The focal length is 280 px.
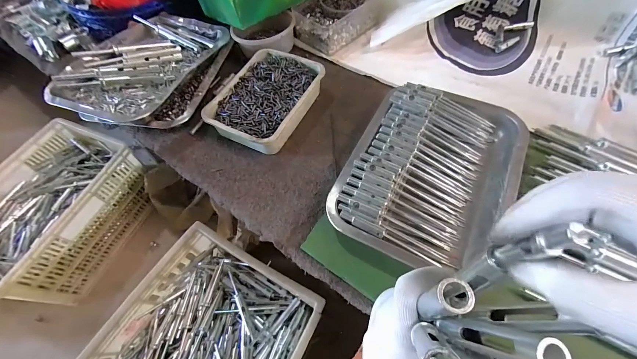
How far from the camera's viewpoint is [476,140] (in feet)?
1.207

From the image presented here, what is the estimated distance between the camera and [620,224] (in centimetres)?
11.5

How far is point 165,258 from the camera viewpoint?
599mm

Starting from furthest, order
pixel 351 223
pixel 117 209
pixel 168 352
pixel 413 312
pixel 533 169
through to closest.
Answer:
pixel 117 209, pixel 168 352, pixel 533 169, pixel 351 223, pixel 413 312

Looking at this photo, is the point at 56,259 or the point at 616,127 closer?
the point at 616,127

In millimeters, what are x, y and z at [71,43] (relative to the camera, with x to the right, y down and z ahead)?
(-474, -261, 533)

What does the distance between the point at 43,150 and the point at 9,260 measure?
13.51 inches

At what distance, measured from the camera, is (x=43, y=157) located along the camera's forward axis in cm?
84.8

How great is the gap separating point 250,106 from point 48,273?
75.1 cm

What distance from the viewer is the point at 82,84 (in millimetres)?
422

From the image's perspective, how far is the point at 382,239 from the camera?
296 mm

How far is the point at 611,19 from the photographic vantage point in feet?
1.551

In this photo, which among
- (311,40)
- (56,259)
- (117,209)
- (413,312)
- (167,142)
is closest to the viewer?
(413,312)

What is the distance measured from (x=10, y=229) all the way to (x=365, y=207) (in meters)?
0.992

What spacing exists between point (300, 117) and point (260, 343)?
487 mm

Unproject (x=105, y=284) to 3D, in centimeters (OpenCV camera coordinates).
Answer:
(-68.9, 33.9, 89.9)

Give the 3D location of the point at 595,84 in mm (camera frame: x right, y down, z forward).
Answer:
(428, -147, 429)

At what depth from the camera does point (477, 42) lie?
49.7 centimetres

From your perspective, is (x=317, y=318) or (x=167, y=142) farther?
(x=317, y=318)

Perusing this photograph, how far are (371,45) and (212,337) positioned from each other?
25.87 inches

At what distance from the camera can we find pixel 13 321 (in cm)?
90.7

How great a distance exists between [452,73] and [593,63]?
0.764 ft

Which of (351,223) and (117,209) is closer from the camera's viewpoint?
(351,223)
